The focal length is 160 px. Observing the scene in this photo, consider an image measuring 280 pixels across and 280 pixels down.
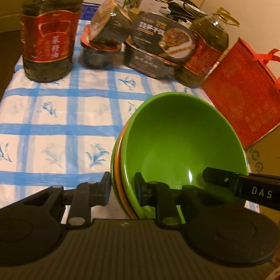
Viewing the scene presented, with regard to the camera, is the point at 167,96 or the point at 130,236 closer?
the point at 130,236

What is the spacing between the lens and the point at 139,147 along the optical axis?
0.169 metres

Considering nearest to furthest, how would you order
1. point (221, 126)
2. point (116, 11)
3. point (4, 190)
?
1. point (221, 126)
2. point (4, 190)
3. point (116, 11)

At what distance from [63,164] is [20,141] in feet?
0.371

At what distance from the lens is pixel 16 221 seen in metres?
0.047

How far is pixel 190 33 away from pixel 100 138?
1.384ft

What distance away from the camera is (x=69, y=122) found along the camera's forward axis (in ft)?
1.129

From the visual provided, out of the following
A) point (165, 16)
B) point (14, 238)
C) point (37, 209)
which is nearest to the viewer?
point (14, 238)

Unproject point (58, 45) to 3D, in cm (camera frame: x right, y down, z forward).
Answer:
(-18.7, -22.4, 29.6)

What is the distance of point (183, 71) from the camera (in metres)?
0.551

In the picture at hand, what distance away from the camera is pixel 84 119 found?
363 millimetres

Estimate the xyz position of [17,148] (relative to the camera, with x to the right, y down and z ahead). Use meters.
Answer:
(-0.260, 0.019, 0.268)

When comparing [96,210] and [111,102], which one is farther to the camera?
[111,102]

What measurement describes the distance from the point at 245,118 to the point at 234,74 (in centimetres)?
17.2

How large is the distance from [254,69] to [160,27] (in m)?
0.352

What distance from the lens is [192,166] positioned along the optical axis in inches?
7.78

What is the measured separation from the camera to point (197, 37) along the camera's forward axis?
0.434 m

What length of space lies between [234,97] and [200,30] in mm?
275

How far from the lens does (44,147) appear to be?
0.971 feet

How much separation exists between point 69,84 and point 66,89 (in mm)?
24

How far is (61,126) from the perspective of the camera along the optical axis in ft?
1.090

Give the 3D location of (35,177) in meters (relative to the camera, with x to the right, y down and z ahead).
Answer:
(-0.204, 0.076, 0.262)

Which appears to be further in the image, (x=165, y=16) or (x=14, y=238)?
(x=165, y=16)
